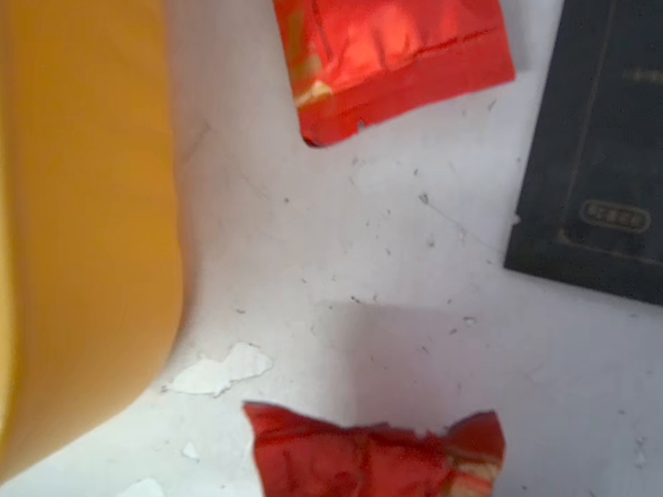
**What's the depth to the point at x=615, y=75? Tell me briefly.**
104 millimetres, roughly.

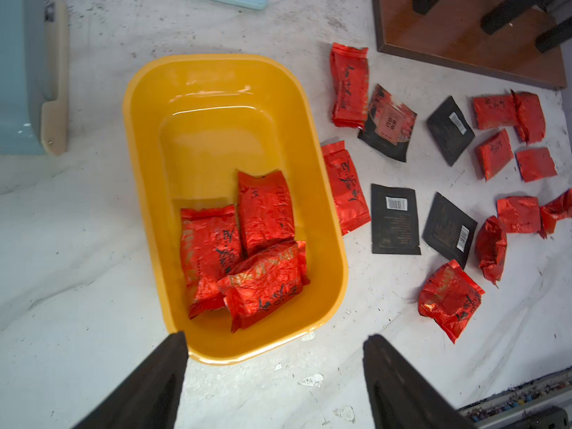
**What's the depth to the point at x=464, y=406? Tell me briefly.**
352 millimetres, roughly.

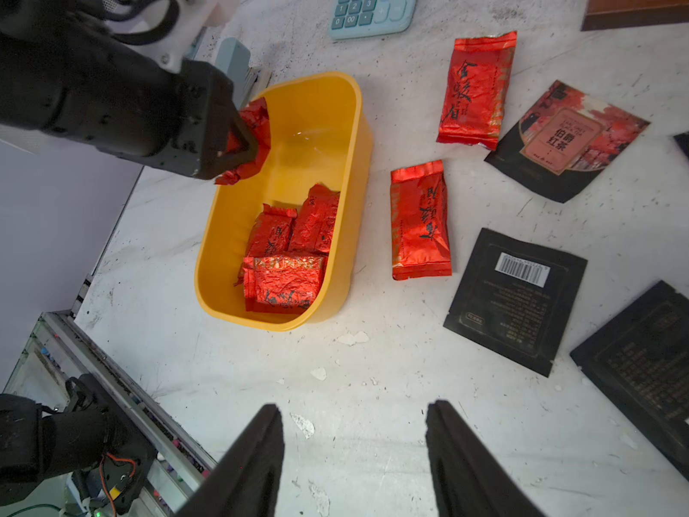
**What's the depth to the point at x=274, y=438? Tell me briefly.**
80 millimetres, roughly.

